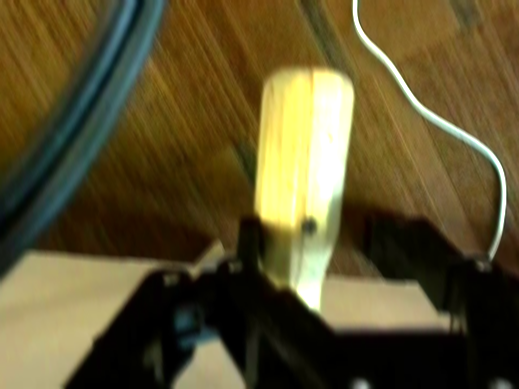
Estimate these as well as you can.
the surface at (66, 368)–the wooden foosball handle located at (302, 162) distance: 20.4 centimeters.
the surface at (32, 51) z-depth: 99.2 centimeters.
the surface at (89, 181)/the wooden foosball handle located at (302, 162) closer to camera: The wooden foosball handle located at (302, 162).
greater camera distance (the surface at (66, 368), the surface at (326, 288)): The surface at (326, 288).
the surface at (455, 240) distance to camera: 103.6 centimeters.
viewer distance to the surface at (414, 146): 100.3 centimeters.
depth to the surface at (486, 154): 99.8 centimeters.
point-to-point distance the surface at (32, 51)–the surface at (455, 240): 118.0 centimeters.
